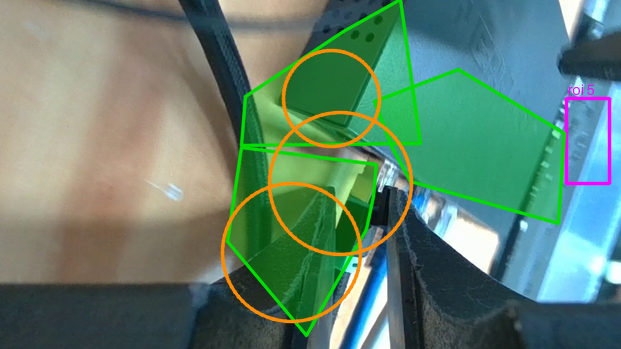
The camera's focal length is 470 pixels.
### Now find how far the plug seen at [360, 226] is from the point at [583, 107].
Straight line: 29.5 cm.

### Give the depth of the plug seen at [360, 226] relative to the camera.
13.8 cm, roughly.

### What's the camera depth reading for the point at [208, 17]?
9.7 cm, roughly.

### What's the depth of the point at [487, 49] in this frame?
The point at [487, 49] sits about 15.0 cm away.

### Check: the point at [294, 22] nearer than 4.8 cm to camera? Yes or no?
No.

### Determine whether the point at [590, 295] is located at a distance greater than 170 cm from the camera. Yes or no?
No.

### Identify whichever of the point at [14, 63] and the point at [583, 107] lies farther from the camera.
The more distant is the point at [583, 107].

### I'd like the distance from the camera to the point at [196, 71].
Around 10.6 cm.

